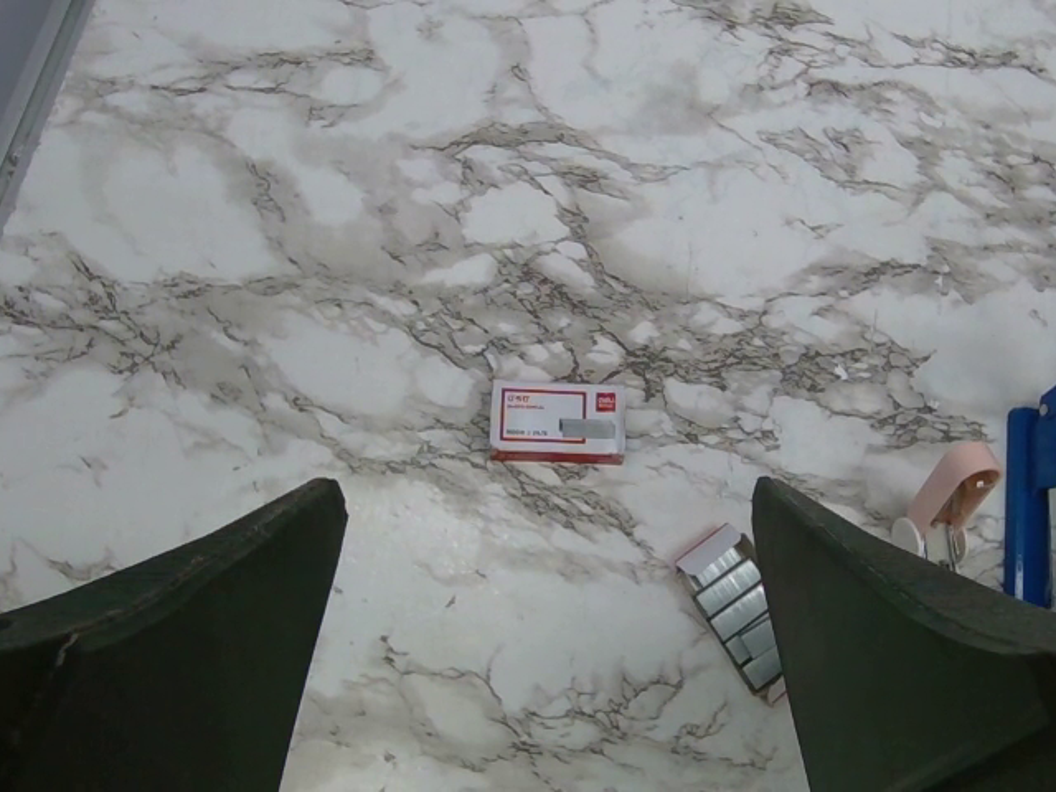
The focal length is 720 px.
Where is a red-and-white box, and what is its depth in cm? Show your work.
Pixel: (556, 419)
Endpoints: (492, 421), (624, 424)
Apparent span = sqrt((624 - 492)^2 + (424 - 421)^2) = 132 px
Actual span: about 6.6 cm
Depth = focal length * actual span / apparent span = 720 * 6.6 / 132 = 36.0 cm
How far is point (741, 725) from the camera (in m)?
0.35
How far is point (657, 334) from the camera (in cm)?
39.2
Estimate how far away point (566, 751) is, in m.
0.34
